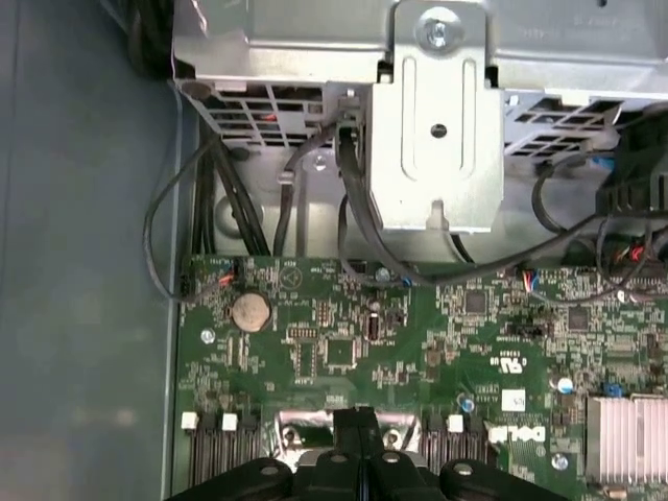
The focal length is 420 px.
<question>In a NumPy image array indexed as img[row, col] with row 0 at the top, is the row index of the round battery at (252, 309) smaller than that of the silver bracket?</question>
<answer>no</answer>
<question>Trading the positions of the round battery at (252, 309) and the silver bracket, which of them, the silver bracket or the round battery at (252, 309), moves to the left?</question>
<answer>the silver bracket</answer>
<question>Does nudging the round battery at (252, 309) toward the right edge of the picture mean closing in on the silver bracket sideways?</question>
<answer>yes</answer>
